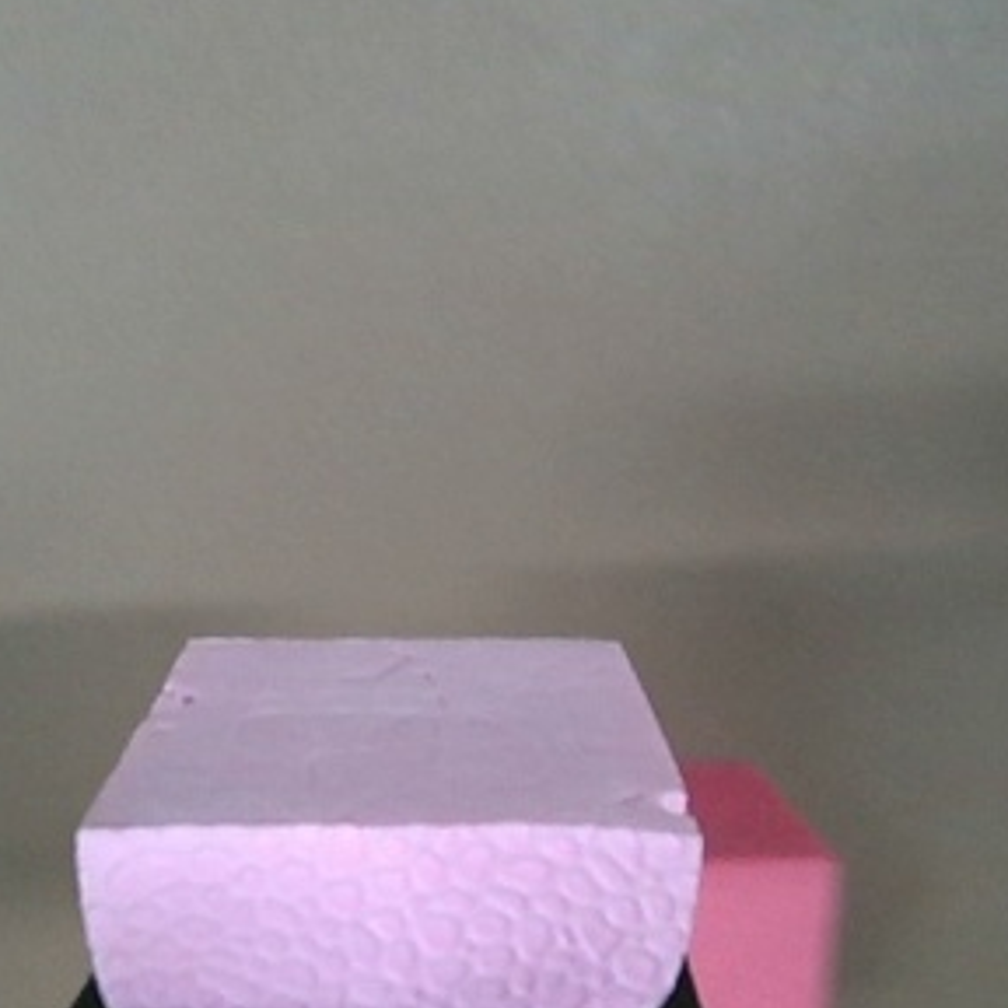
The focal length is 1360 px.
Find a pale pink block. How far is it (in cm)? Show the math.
Location: (351, 841)
Opposite edges: (78, 848), (698, 848)
Apparent span = 698 - 78 = 620 px
Physical span ~ 6.0 cm
Distance = focal length * physical span / apparent span = 1360 * 6.0 / 620 = 13.2 cm
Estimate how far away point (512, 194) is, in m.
0.313
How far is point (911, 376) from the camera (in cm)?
33.4
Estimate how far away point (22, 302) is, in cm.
30.5
